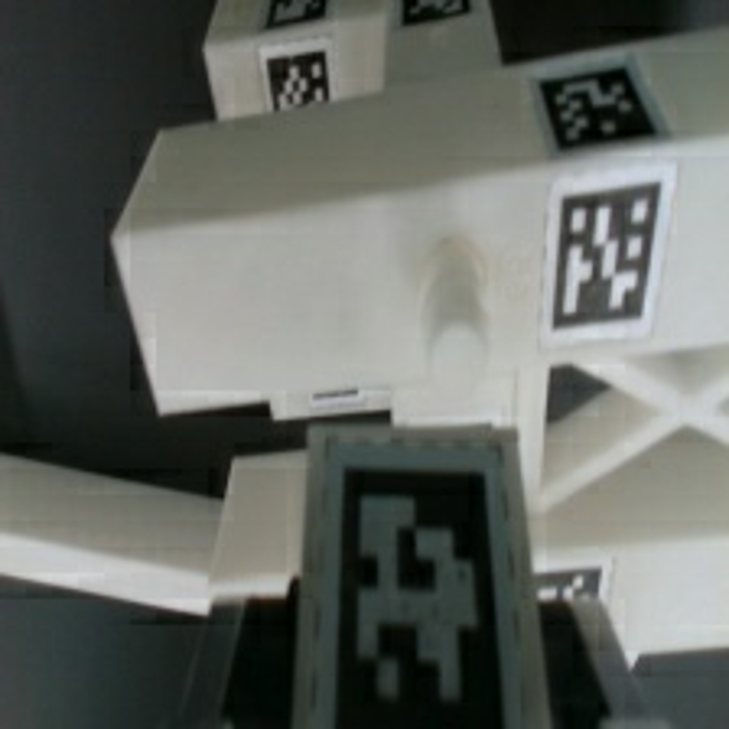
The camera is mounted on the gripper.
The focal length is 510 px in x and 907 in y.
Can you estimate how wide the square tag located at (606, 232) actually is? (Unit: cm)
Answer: 2.4 centimetres.
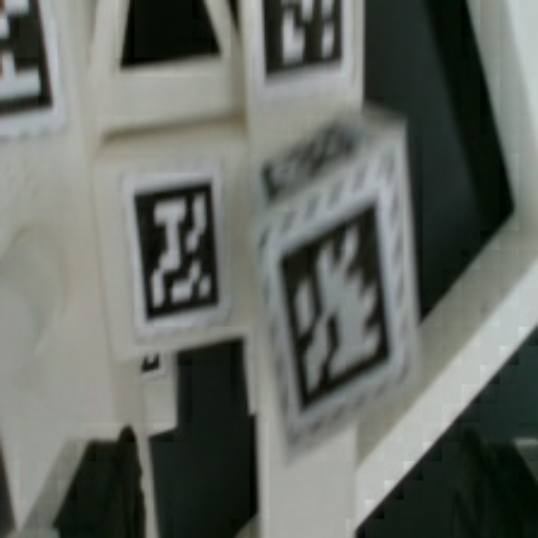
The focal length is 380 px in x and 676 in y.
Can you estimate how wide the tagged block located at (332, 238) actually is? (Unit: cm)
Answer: 3.3 centimetres.
